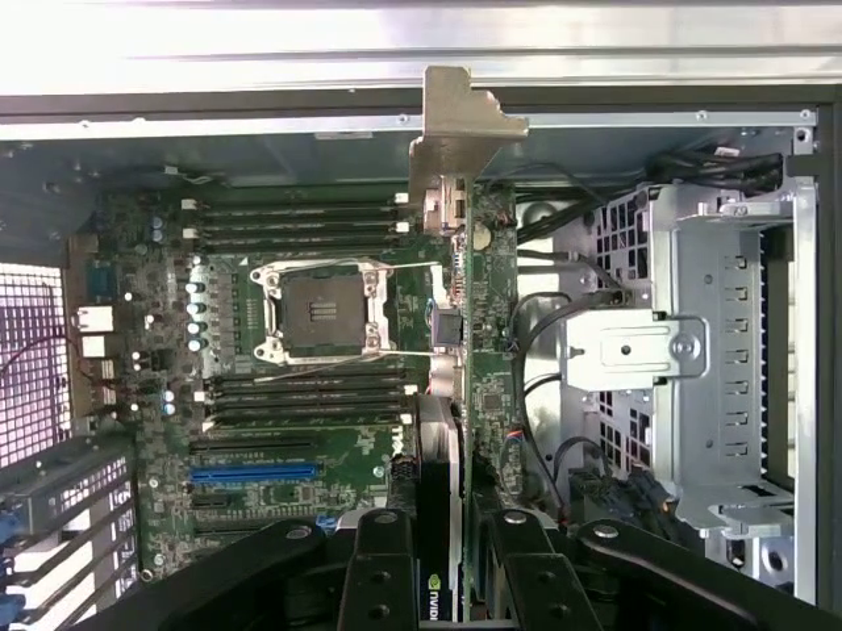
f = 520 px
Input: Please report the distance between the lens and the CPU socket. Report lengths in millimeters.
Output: 375
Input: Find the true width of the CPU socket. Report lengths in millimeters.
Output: 85
